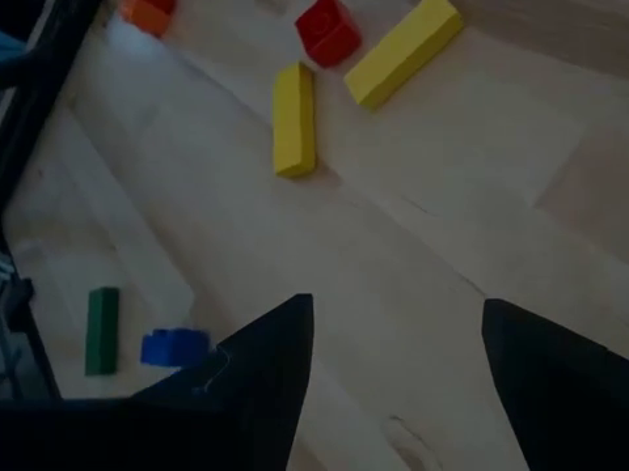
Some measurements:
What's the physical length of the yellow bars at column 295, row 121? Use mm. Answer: ~78 millimeters
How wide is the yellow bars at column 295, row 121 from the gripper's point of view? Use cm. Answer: ~2.9 centimeters
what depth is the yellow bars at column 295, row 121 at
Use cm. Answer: ~27.2 centimeters
